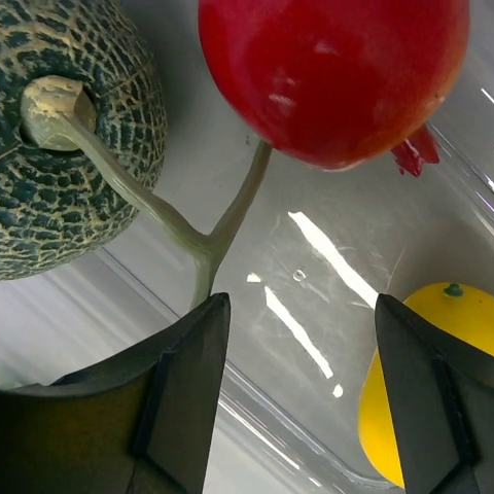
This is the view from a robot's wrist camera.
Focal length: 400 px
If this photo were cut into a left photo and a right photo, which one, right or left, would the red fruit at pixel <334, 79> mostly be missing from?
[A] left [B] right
[A]
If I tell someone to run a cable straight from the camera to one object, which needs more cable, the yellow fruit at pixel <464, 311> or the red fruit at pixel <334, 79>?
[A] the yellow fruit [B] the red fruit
[A]
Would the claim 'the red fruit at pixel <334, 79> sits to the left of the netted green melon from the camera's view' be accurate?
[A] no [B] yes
[A]
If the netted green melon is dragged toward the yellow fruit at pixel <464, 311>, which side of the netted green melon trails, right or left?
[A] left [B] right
[A]
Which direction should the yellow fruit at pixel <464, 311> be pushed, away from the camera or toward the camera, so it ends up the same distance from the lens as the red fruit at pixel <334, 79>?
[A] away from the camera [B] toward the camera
[B]
